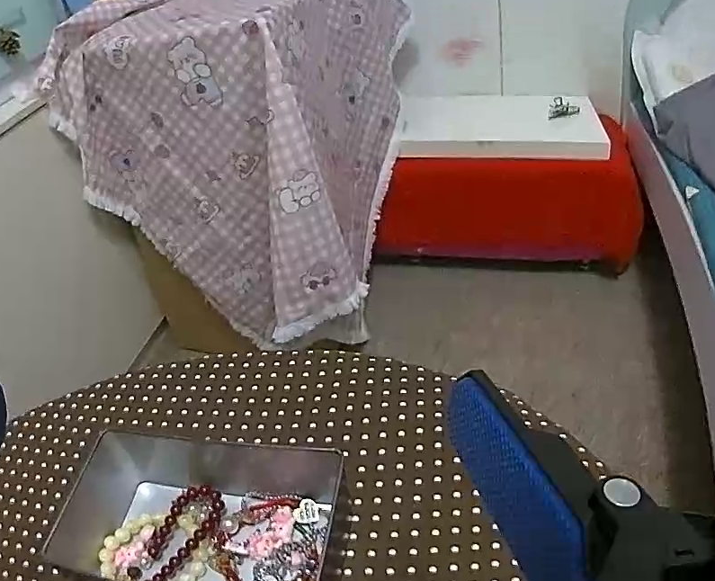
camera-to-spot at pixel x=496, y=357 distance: 130.3 cm
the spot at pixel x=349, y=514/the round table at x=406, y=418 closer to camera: the spot at pixel x=349, y=514
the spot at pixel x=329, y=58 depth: 103.9 cm
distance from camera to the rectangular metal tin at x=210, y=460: 29.8 cm
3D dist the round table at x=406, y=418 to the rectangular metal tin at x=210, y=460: 13.3 cm
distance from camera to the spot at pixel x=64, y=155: 96.0 cm
